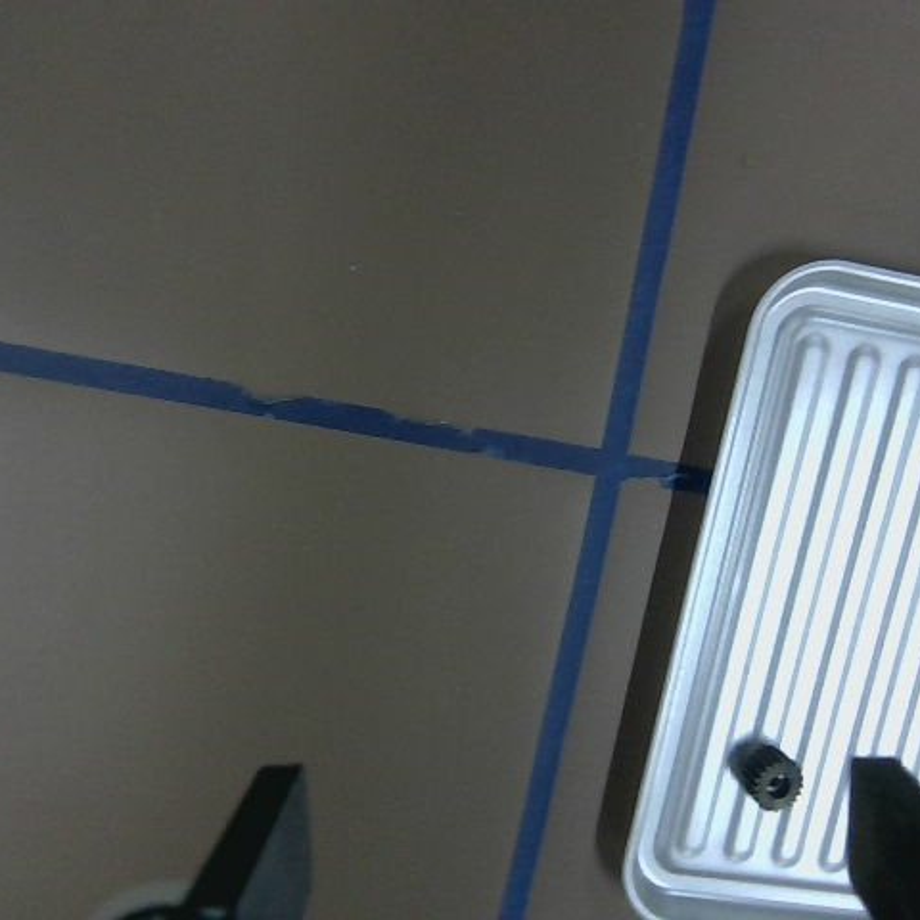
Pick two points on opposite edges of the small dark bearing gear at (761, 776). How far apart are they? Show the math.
True size ~ 2.1 cm
Edge pixels: (746, 792), (784, 754)
Size in pixels = sqrt((784 - 746)**2 + (792 - 754)**2) = 54 px
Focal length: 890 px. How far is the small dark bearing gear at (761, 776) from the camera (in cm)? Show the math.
Depth = focal length * true size / size in pixels = 890 * 2.1 / 54 = 34.6 cm
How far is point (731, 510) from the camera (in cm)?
33.1
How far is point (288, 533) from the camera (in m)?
0.319
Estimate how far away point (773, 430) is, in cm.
32.7
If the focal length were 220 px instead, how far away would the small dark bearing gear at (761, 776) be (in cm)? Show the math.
Depth = focal length * true size / size in pixels = 220 * 2.1 / 54 = 8.6 cm
